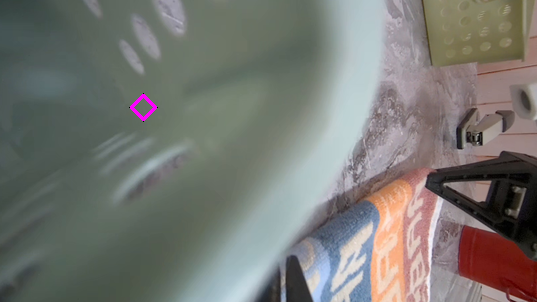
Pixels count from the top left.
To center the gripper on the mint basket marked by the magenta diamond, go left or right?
Left

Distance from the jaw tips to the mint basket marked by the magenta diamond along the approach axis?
Approx. 17 mm

